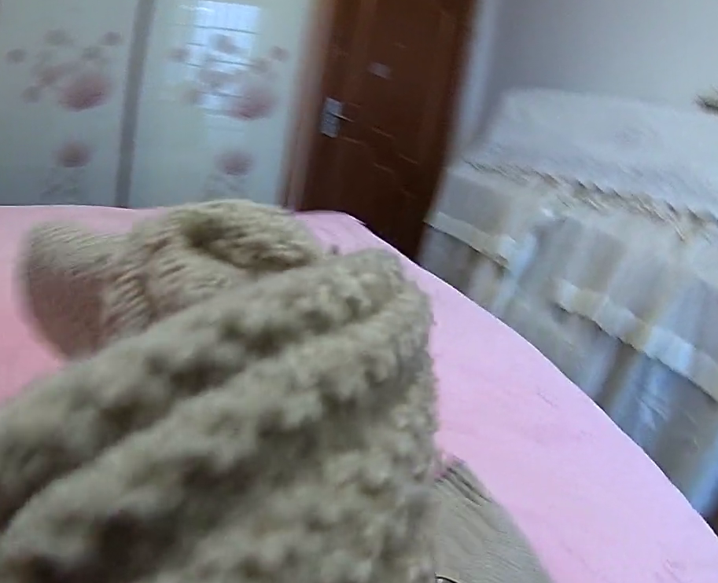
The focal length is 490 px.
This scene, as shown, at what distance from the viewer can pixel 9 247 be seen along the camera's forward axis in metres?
0.80

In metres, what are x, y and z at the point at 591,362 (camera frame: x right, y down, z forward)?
(0.609, 0.160, 1.147)

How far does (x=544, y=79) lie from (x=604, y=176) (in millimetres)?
1233

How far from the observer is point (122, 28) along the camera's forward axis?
165.1 cm

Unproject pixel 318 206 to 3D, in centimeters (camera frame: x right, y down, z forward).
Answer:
(-23.7, -51.7, 289.2)

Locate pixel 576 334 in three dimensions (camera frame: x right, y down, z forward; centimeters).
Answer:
(58.8, 9.4, 120.7)

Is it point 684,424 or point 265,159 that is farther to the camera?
point 265,159

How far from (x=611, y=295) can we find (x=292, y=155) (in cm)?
148.2

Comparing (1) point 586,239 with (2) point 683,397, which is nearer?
(2) point 683,397

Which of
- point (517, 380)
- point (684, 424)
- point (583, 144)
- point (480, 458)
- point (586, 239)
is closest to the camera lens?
point (480, 458)

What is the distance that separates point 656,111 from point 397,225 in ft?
6.45

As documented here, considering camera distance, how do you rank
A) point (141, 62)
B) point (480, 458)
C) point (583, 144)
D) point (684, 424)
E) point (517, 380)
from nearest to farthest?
1. point (480, 458)
2. point (517, 380)
3. point (684, 424)
4. point (583, 144)
5. point (141, 62)

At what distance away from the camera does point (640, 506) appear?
1.332 ft

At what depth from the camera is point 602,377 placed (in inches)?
44.13

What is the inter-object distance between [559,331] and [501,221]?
472mm

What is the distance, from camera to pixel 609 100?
1.49 m

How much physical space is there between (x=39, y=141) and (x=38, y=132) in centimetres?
4.1

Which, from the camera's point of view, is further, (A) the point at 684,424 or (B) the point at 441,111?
(B) the point at 441,111

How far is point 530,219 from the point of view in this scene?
1.45 m

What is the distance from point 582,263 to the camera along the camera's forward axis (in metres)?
1.25

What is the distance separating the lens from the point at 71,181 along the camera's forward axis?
178.9cm

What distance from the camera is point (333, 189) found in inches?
113.75

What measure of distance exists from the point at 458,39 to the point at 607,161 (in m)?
1.90
